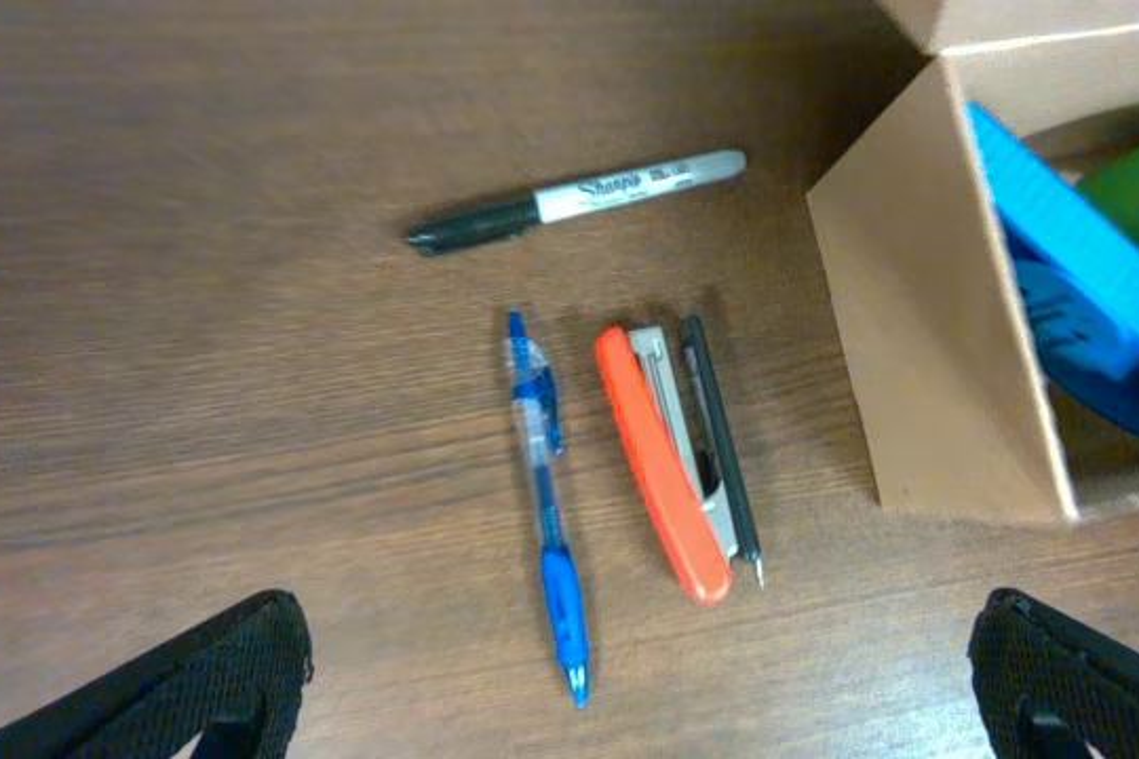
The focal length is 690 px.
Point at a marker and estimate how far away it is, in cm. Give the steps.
Location: (473, 228)
Endpoints: (411, 244), (743, 154)
Size in pixels = √((743 - 411)² + (244 - 154)²) = 344 px
True size ≈ 13.5 cm
Distance from the camera = focal length × true size / size in pixels = 690 × 13.5 / 344 = 27.1 cm
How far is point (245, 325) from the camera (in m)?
0.254
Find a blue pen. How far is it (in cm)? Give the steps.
Location: (530, 370)
Endpoints: (524, 326), (573, 696)
Size in pixels = √((573 - 524)² + (696 - 326)²) = 373 px
True size ≈ 13.7 cm
Distance from the camera = focal length × true size / size in pixels = 690 × 13.7 / 373 = 25.3 cm
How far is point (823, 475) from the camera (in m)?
0.274
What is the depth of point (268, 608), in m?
0.087
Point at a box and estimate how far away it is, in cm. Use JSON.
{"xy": [1093, 76], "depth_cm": 22.4}
